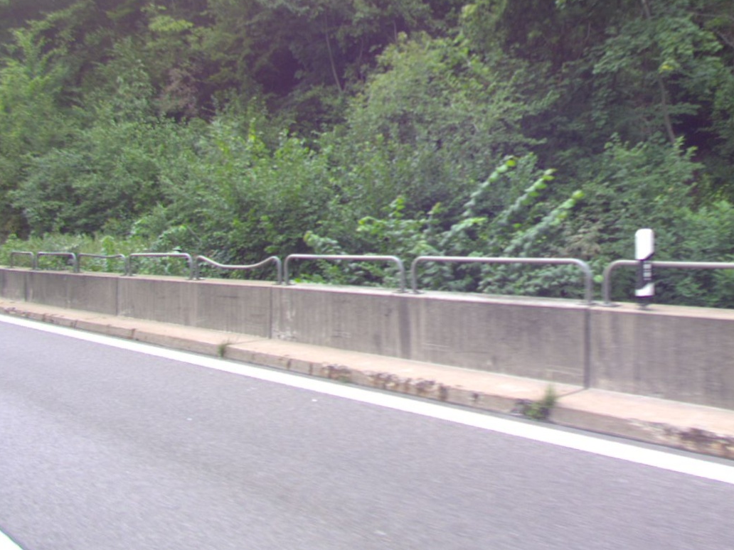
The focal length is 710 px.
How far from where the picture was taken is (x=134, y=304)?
42.8ft

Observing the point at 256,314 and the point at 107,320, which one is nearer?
the point at 256,314

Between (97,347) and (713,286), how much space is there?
33.6 feet

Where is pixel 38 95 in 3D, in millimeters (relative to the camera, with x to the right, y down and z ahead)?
(-11866, -6430, 27517)

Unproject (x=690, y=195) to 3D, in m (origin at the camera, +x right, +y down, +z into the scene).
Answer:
(6.41, -1.51, 13.29)

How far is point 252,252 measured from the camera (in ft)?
58.1

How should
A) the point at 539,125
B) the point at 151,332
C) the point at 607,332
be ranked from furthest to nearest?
the point at 539,125 → the point at 151,332 → the point at 607,332

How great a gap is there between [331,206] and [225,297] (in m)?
5.05

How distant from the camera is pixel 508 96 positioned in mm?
16507

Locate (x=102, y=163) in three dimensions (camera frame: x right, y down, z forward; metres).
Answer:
(-8.10, -3.38, 23.20)

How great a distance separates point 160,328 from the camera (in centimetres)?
1155

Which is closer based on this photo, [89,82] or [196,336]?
[196,336]

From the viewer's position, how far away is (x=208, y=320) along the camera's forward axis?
11.1m

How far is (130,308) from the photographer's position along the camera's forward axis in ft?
43.1

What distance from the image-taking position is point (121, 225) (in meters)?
22.2

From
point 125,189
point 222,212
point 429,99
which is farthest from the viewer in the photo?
point 125,189

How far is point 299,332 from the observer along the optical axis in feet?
30.8

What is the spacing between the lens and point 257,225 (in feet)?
52.3

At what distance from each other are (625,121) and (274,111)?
1270cm

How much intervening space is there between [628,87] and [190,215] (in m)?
11.6

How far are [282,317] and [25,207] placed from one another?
54.5 ft

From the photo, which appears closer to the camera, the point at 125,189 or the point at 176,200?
the point at 176,200

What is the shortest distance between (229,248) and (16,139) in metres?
11.8
